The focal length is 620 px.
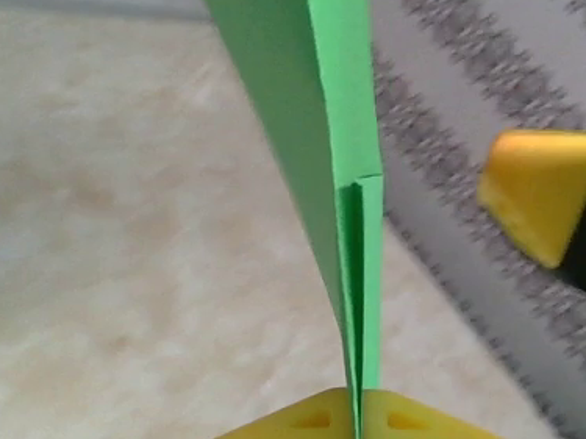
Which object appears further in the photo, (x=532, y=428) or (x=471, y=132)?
(x=471, y=132)

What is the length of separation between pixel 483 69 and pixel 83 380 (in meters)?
0.545

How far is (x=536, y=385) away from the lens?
2.441 feet

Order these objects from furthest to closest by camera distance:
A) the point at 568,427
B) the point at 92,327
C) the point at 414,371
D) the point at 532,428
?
1. the point at 568,427
2. the point at 532,428
3. the point at 414,371
4. the point at 92,327

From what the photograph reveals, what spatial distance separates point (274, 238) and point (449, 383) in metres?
0.230

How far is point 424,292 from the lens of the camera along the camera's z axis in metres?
0.694

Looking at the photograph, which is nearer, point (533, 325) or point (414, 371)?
point (414, 371)

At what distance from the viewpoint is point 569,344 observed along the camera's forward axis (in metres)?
0.710

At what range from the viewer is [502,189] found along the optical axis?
21.5 centimetres

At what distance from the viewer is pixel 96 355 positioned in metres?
0.426

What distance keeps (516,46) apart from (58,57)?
1.593 feet

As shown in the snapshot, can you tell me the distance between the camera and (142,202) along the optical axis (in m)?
0.538

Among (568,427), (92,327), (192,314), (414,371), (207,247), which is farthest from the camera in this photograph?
(568,427)

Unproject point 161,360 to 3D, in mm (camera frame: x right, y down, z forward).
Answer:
(-92, 100, 451)

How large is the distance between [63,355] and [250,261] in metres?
0.195

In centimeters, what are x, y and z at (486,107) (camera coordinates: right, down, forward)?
(23.2, -13.5, 71.5)

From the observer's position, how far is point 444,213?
30.52 inches

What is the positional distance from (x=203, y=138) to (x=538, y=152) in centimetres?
46.5

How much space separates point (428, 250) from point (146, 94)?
402 millimetres

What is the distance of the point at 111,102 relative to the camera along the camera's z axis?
0.596 metres

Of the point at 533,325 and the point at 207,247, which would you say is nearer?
the point at 207,247

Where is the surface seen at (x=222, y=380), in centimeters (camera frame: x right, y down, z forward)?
(-5.1, 11.9, 46.9)

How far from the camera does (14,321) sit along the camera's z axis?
41.0cm
